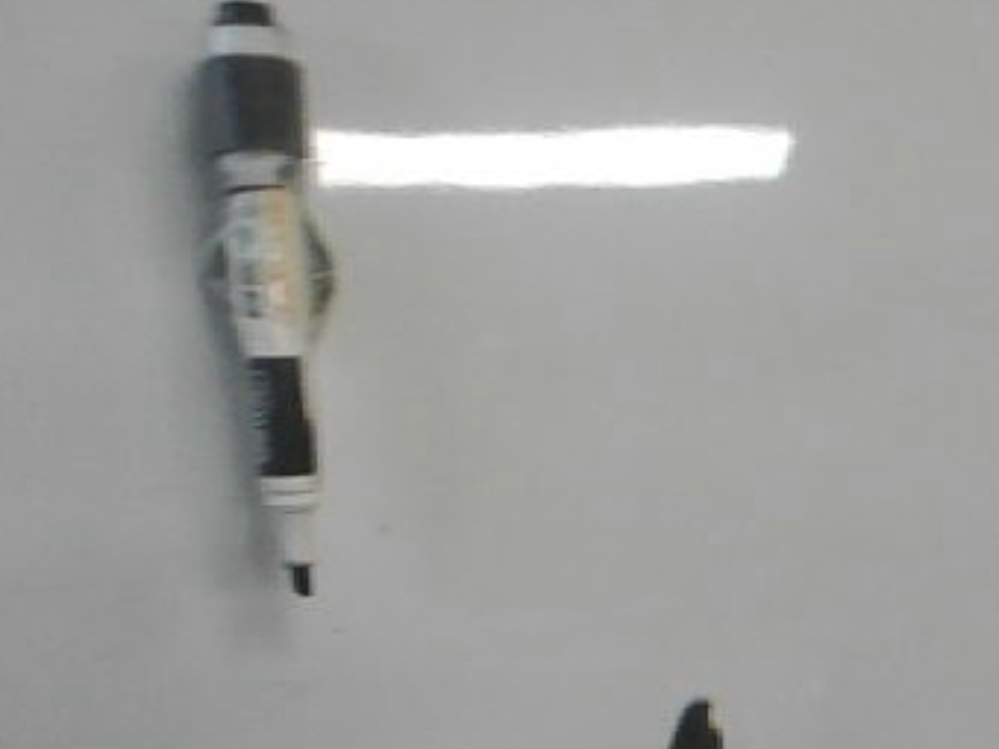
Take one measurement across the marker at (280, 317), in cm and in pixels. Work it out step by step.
Physical size ≈ 12.2 cm
Opposite edges: (236, 0), (314, 552)
Size in pixels = sqrt((314 - 236)^2 + (552 - 0)^2) = 557 px
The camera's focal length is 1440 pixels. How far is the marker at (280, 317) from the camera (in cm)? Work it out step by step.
Distance from the camera = focal length * physical size / size in pixels = 1440 * 12.2 / 557 = 31.5 cm
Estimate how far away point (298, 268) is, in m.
0.323
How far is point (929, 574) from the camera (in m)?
0.414
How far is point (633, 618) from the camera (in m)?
0.393
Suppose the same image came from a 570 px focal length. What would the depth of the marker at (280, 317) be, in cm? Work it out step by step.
Distance from the camera = focal length * physical size / size in pixels = 570 * 12.2 / 557 = 12.5 cm
